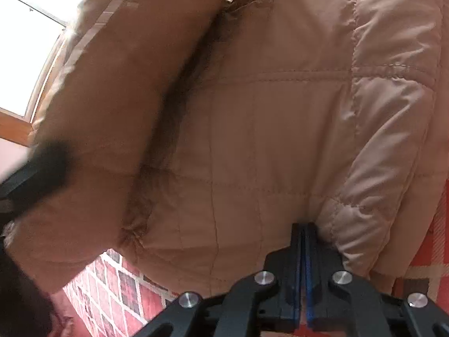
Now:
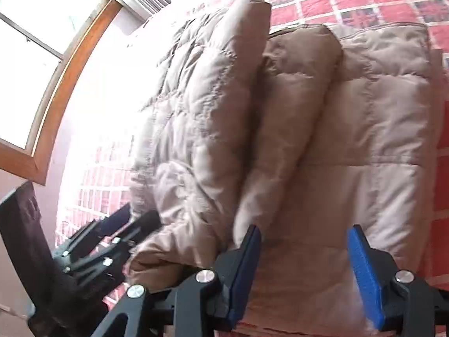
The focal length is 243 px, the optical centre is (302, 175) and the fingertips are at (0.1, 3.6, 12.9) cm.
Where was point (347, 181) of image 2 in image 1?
[317, 106]
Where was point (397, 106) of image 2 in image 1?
[389, 1]
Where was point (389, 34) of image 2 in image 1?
out of view
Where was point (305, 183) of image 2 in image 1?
[254, 105]
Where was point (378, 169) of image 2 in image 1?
[357, 85]
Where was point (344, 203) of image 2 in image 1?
[315, 139]
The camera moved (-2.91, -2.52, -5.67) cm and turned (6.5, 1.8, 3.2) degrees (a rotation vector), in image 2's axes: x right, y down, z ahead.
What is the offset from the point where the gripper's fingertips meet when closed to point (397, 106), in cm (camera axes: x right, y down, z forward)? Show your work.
Match in image 1: (389, 1)
Lens distortion: too large to triangulate
Estimated depth ~ 16.0 cm
Right of the camera ~ 6.8 cm
Down from the camera ~ -5.0 cm
Offset = (right, down, depth) - fingertips = (6.8, -5.0, 16.0) - (0.1, 3.6, 12.9) = (6.7, -8.6, 3.1) cm
Is that point where the fingertips would close? no
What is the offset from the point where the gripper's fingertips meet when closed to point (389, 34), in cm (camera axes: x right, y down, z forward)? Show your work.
Match in image 1: out of view, so can't triangulate
Estimated depth ~ 17.8 cm
Right of the camera ~ 7.6 cm
Down from the camera ~ -12.4 cm
Offset = (right, down, depth) - fingertips = (7.6, -12.4, 17.8) - (0.1, 3.6, 12.9) = (7.5, -16.0, 4.9) cm
Is that point where the fingertips would close? no
